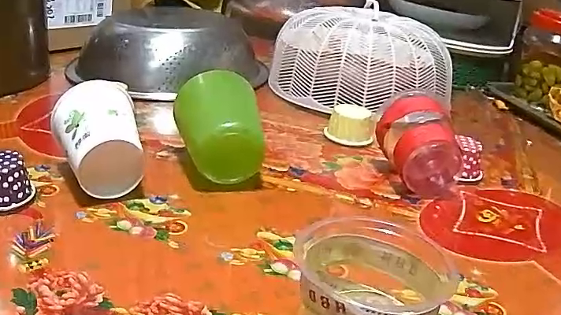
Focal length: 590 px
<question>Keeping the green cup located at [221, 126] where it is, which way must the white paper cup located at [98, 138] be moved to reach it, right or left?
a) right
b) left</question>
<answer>a)</answer>
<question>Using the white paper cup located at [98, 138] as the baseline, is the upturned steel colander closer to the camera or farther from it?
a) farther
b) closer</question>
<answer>a)</answer>
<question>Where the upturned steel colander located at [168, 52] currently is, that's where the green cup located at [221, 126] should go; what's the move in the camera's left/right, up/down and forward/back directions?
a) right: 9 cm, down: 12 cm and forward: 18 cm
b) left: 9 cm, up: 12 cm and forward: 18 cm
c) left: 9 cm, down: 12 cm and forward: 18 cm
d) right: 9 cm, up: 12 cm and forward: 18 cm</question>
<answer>b)</answer>
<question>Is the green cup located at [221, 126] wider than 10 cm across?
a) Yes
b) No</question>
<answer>b)</answer>
